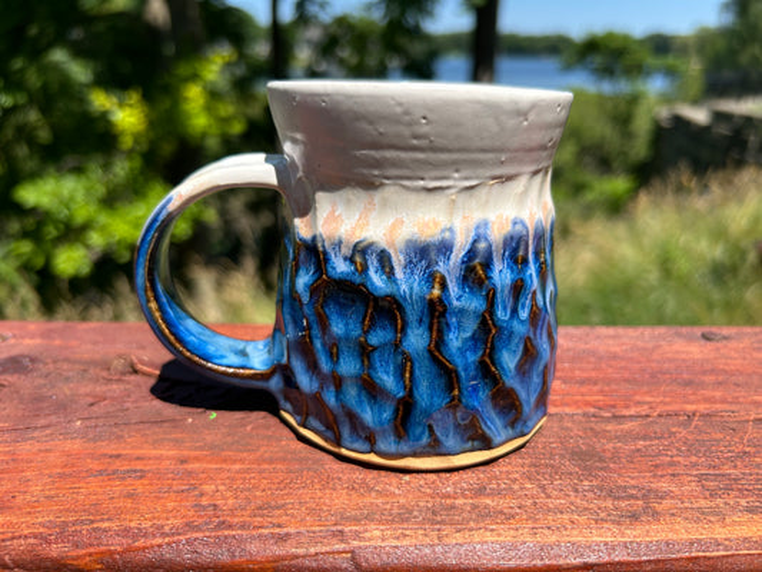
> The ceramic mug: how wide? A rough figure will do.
~11 cm.
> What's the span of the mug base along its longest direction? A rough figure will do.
~8 cm.
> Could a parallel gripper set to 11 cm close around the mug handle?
Yes.
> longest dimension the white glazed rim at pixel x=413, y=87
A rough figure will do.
~8 cm.
